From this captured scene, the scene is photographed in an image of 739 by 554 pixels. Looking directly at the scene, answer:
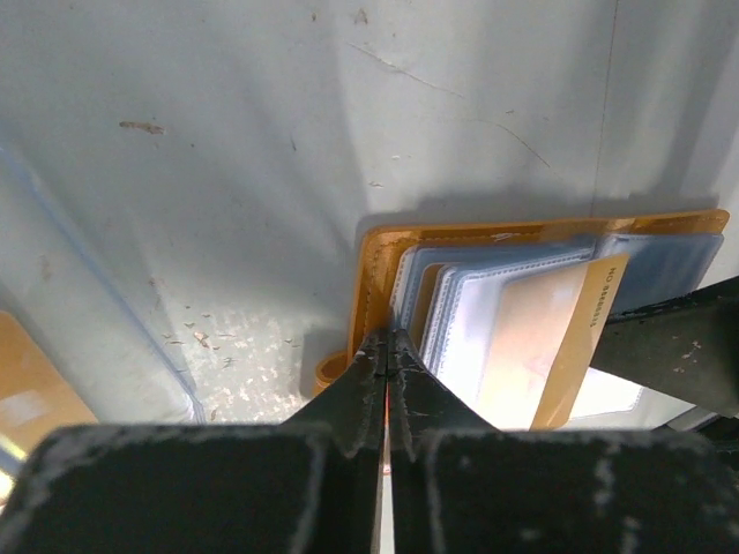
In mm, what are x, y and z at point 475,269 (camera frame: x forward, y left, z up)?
(135, -29, 2)

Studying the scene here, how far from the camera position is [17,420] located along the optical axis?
119mm

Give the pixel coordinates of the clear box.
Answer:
(74,260)

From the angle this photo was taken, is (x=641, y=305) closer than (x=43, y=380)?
No

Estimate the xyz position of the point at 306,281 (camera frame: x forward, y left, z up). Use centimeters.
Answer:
(13.3, 1.7, -0.1)

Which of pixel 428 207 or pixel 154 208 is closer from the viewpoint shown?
pixel 154 208

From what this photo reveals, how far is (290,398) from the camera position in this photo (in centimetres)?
15.5

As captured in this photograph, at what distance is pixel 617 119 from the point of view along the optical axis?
147 mm

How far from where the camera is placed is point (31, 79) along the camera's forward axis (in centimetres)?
8.8

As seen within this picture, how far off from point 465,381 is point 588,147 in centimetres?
8.2

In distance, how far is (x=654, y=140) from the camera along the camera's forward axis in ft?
0.517

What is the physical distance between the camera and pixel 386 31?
0.107 m

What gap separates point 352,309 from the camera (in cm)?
14.5

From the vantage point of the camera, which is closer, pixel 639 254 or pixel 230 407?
pixel 230 407

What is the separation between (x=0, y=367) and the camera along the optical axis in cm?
11.1

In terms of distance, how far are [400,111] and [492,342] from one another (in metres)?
0.075

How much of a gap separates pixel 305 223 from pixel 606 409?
0.652 ft

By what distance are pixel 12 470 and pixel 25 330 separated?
40mm
